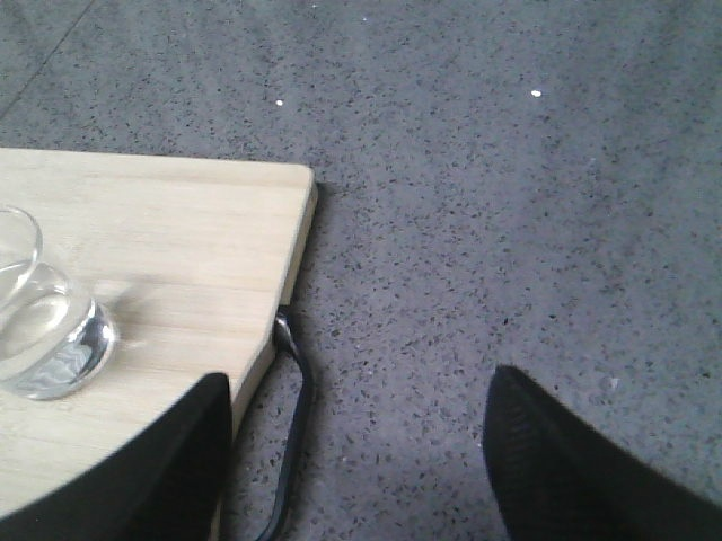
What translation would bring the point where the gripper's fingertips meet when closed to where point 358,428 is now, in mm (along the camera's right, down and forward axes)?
(-3, 33, 94)

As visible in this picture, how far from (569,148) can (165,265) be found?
215mm

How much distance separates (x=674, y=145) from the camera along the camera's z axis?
296mm

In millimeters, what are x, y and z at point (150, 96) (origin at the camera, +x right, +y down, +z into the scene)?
(-137, -103, 355)

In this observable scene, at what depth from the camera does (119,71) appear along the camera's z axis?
0.38 metres

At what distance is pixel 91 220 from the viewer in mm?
267

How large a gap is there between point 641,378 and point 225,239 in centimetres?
18.4

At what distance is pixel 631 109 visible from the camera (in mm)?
317

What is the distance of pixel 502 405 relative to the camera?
105 mm

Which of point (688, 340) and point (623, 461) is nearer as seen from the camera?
point (623, 461)

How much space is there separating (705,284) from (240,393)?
20.1cm

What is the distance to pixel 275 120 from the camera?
33.2 centimetres

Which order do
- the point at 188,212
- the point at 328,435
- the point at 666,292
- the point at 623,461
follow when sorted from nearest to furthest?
the point at 623,461 → the point at 328,435 → the point at 666,292 → the point at 188,212

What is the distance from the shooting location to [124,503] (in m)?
0.07

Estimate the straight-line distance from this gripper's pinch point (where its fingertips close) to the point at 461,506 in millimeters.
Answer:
99

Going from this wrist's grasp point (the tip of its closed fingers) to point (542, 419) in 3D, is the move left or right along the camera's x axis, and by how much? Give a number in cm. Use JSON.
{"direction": "right", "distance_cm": 2.8}

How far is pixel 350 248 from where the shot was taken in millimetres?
267

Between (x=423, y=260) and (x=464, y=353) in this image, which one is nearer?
(x=464, y=353)

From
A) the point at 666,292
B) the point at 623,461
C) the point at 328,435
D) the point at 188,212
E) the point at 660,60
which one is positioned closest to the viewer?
the point at 623,461

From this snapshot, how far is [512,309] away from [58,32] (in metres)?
0.39

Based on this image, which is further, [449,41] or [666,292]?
[449,41]

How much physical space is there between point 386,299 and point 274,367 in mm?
57

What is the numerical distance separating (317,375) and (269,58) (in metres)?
0.24

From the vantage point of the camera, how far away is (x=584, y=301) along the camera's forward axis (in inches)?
9.45

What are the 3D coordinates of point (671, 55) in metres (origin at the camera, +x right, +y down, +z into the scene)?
(0.190, -0.126, 0.346)

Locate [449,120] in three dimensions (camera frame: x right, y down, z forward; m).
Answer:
(0.049, -0.080, 0.321)

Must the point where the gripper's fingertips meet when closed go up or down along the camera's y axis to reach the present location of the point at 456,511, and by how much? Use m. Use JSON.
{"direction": "down", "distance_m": 0.055}
